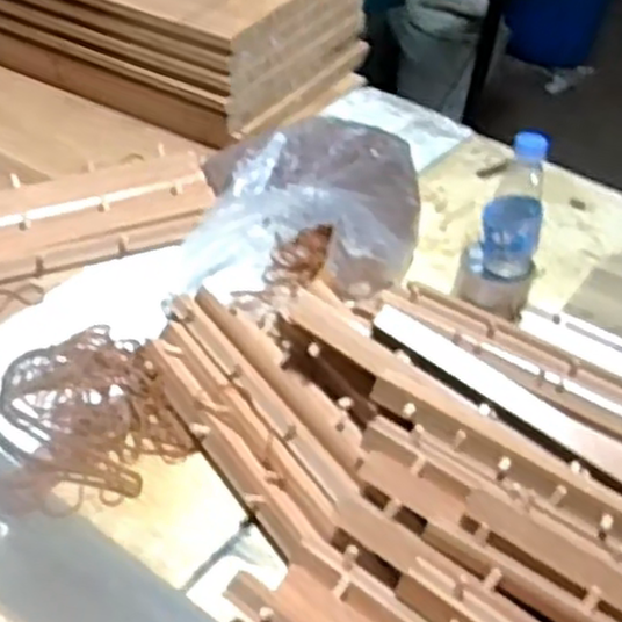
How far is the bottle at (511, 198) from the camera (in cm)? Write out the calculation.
Edges: (528, 130), (501, 280)
Real size ~ 17.3 cm
Apparent size = sqrt((528 - 501)**2 + (280 - 130)**2) = 152 px
Focal length ~ 890 px
Distance from the camera = focal length * real size / apparent size = 890 * 17.3 / 152 = 101.3 cm
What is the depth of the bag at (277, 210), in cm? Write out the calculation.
Edges: (183, 242), (416, 240)
Real size ~ 28.4 cm
Apparent size = sqrt((416 - 183)**2 + (242 - 240)**2) = 233 px
Distance from the camera = focal length * real size / apparent size = 890 * 28.4 / 233 = 108.5 cm
